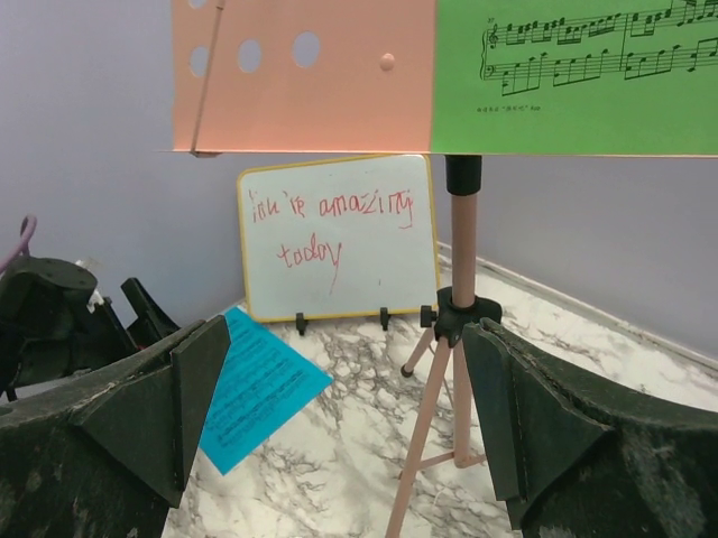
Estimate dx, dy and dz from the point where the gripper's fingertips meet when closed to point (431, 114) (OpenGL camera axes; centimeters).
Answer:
(4.2, 10.2, -8.2)

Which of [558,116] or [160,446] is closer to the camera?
[160,446]

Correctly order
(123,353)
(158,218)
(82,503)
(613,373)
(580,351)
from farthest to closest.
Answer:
(158,218) > (580,351) > (613,373) > (123,353) > (82,503)

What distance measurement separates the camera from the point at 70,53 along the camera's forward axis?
598 mm

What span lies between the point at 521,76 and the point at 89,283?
0.417 meters

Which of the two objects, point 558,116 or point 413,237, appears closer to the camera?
point 558,116

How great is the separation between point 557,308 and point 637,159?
28.0cm

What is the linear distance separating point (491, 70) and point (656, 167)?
480 mm

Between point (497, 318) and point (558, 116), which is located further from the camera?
point (497, 318)

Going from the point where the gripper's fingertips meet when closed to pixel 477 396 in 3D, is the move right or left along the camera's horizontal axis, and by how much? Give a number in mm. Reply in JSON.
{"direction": "right", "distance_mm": 41}

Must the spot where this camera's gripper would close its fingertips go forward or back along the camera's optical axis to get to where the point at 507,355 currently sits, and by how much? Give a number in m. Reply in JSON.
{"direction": "back", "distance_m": 0.041}

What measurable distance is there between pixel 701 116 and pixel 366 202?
1.991ft

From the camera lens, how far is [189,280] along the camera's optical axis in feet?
2.792

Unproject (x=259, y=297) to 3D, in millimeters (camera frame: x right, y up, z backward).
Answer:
(-187, -46, -800)

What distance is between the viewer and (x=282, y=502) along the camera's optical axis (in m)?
0.554

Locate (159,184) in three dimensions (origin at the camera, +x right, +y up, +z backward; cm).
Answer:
(-34.5, 15.0, -74.5)

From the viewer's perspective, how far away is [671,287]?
0.640 meters

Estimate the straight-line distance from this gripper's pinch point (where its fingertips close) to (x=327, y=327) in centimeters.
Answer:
65.6

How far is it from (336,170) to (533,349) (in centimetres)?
70.1

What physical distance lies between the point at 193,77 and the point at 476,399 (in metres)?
0.281

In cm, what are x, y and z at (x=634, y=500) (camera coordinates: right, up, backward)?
(3.9, -3.3, -6.3)

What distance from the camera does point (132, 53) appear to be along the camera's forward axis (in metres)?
0.646

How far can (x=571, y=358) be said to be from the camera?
674 mm

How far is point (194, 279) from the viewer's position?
0.857 meters

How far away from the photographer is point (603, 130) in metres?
0.199

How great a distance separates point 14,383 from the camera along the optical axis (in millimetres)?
400

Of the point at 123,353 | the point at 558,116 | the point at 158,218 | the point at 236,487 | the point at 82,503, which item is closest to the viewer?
the point at 82,503
